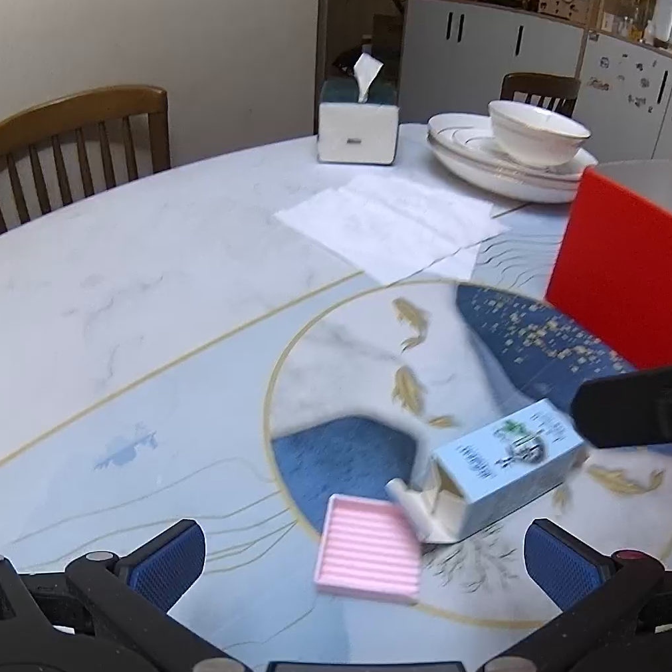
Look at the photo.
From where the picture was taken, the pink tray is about 20 cm away.
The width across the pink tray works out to 4 cm.
